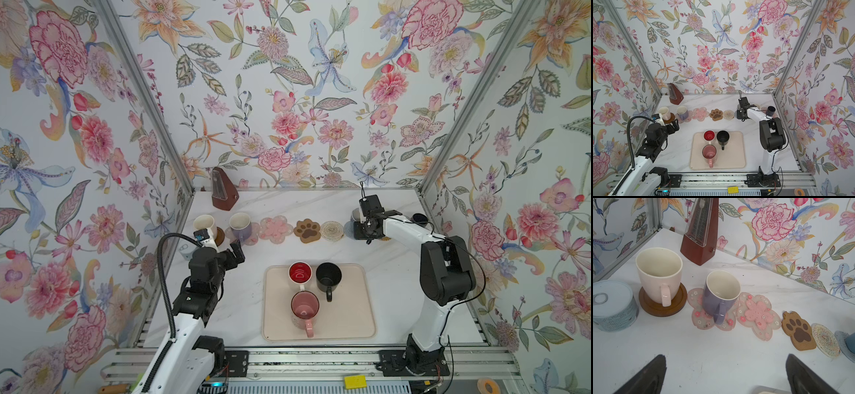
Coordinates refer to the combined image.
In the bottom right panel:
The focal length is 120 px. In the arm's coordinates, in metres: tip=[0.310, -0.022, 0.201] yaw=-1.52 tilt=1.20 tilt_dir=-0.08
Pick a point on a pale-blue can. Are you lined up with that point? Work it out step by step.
Pale-blue can: pixel (606, 306)
Spot straight below the gripper: (693, 389)
Gap right in the image ≈ -0.171 m
Gap up in the image ≈ 0.101 m
Image right, in the arm's axes = (cos(yaw), sin(yaw)) = (cos(-1.52), sin(-1.52)) = (0.051, -0.999)
Image up, in the arm's axes = (-sin(yaw), cos(yaw)) = (0.999, 0.051)
Move = gap right × image right + gap up × image up = -0.171 × (0.051, -0.999) + 0.101 × (0.999, 0.051) = (0.092, 0.176) m
New position = tip + move = (0.310, -0.022) + (0.092, 0.176) = (0.402, 0.154) m
Length of the move = √(0.092² + 0.176²) = 0.199 m
Lined up (within 0.02 m)? 0.199 ≥ 0.02, so no
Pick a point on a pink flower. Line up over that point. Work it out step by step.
Pink flower: pixel (696, 314)
Spot straight below the gripper: (693, 389)
Gap right in the image ≈ -0.017 m, after correcting for the viewing angle (in raw pixels, the point is right of the landing spot)
Gap up in the image ≈ 0.146 m
Image right, in the arm's axes = (cos(yaw), sin(yaw)) = (cos(-1.52), sin(-1.52)) = (0.051, -0.999)
Image up, in the arm's axes = (-sin(yaw), cos(yaw)) = (0.999, 0.051)
Move = gap right × image right + gap up × image up = -0.017 × (0.051, -0.999) + 0.146 × (0.999, 0.051) = (0.145, 0.024) m
New position = tip + move = (0.310, -0.022) + (0.145, 0.024) = (0.455, 0.002) m
Length of the move = √(0.145² + 0.024²) = 0.147 m
Lined up to begin with (within 0.02 m)? 0.147 ≥ 0.02, so no
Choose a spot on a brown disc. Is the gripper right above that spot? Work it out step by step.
Brown disc: pixel (650, 308)
Spot straight below the gripper: (693, 389)
Gap right in the image ≈ -0.120 m
Gap up in the image ≈ 0.136 m
Image right, in the arm's axes = (cos(yaw), sin(yaw)) = (cos(-1.52), sin(-1.52)) = (0.051, -0.999)
Image up, in the arm's axes = (-sin(yaw), cos(yaw)) = (0.999, 0.051)
Move = gap right × image right + gap up × image up = -0.120 × (0.051, -0.999) + 0.136 × (0.999, 0.051) = (0.130, 0.127) m
New position = tip + move = (0.310, -0.022) + (0.130, 0.127) = (0.440, 0.105) m
Length of the move = √(0.130² + 0.127²) = 0.182 m
Lined up (within 0.02 m)? 0.182 ≥ 0.02, so no
